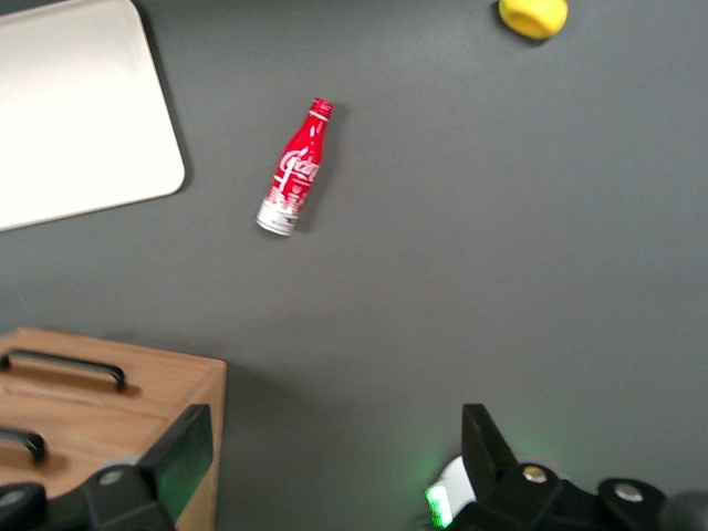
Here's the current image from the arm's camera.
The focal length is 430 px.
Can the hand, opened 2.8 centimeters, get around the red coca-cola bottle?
No.
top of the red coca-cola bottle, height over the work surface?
About 4.8 centimeters.
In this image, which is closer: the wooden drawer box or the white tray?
The wooden drawer box.
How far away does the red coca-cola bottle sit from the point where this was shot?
About 57.9 centimeters.
